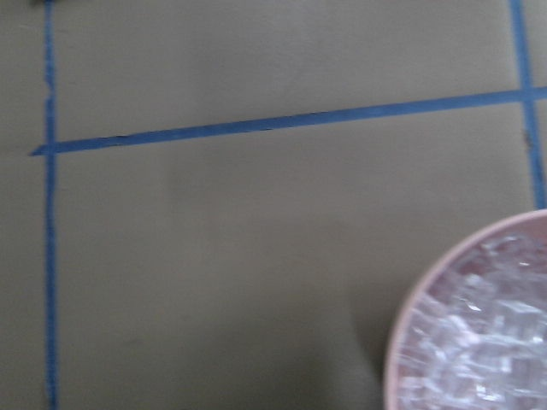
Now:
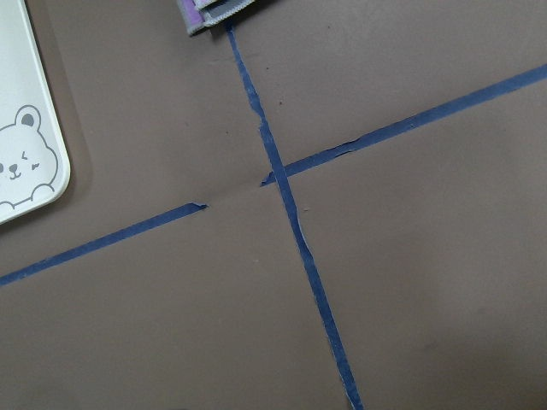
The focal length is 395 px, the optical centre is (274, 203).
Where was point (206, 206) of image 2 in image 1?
out of view
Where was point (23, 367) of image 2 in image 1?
out of view
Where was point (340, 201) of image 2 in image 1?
[96, 188]
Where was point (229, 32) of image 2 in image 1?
[47, 3]
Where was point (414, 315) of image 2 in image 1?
[128, 311]
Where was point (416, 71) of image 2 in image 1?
[195, 90]
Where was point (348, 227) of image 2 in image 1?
[96, 215]
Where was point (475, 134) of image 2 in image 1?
[225, 160]
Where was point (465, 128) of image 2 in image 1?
[219, 152]
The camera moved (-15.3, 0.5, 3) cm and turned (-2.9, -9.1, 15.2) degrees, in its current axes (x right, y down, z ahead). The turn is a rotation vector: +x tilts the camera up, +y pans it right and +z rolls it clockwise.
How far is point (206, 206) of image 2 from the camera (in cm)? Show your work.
In image 1: out of view, so can't triangulate
Estimated depth ≈ 36.0 cm
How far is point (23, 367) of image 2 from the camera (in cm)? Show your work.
In image 1: out of view, so can't triangulate
Estimated depth ≈ 41.3 cm
